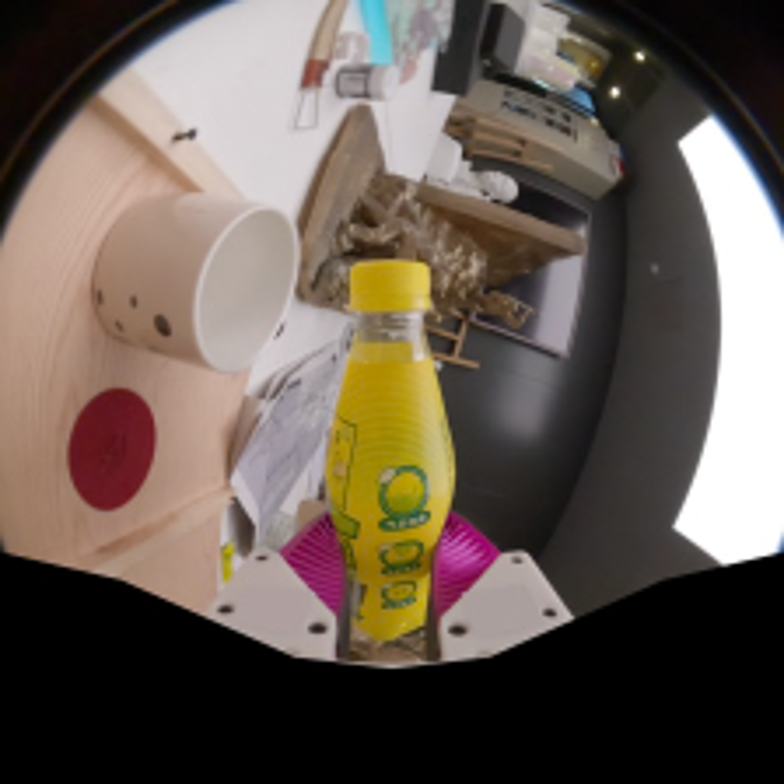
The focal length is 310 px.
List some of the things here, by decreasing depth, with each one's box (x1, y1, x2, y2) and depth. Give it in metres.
1. white figurine: [427, 133, 518, 203]; 1.382 m
2. paper sheet: [231, 329, 354, 539]; 0.488 m
3. white cup: [91, 192, 301, 374]; 0.085 m

